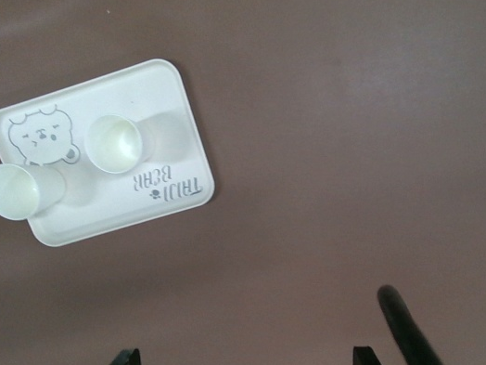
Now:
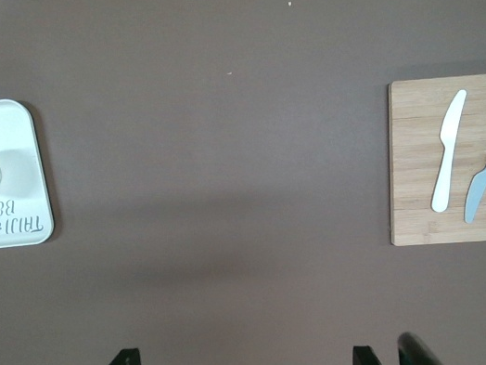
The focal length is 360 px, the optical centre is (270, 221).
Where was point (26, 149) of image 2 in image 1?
[177, 109]
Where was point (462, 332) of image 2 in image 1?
out of view
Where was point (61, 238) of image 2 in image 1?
[223, 195]
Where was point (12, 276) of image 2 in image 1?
[176, 243]
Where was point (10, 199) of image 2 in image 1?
[166, 164]
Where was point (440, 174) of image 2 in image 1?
out of view
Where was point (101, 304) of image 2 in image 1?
[269, 257]
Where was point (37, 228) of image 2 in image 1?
[196, 189]
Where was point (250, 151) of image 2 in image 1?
[411, 72]
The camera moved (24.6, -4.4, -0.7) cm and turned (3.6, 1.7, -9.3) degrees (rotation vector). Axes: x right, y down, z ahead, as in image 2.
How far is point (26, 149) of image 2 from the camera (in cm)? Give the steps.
Same point in image 1: (177, 109)
Lens distortion: small
Without the rotation = (177, 109) rotated by (-3.6, -1.7, 9.3) degrees = (185, 118)
Disparity in x = 185 - 26 = 159 px
Pixels from centre = 185 - 270 = -85 px
Depth = (focal length * move right - pixels from centre * move ahead) / disparity = (360 * 24.6 - (-85) * (-0.7)) / 159 = (8856 - 59.5) / 159 = 8796.5 / 159 = 55.3 cm
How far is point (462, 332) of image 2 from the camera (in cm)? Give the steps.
Same point in image 1: out of view, so can't triangulate
Estimated depth ≈ 57.3 cm
